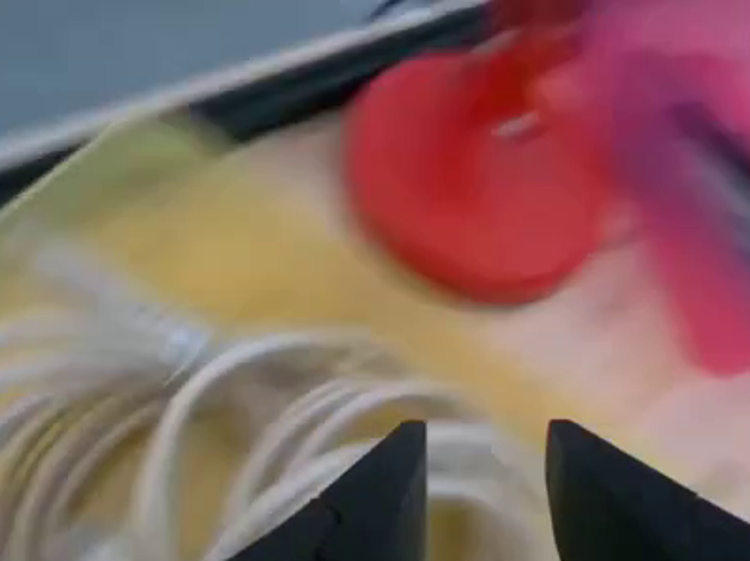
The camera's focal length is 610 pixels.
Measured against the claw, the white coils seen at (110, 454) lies left.
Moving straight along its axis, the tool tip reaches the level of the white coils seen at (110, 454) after 0.103 meters.
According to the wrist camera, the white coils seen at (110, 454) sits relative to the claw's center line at 0.061 meters down.
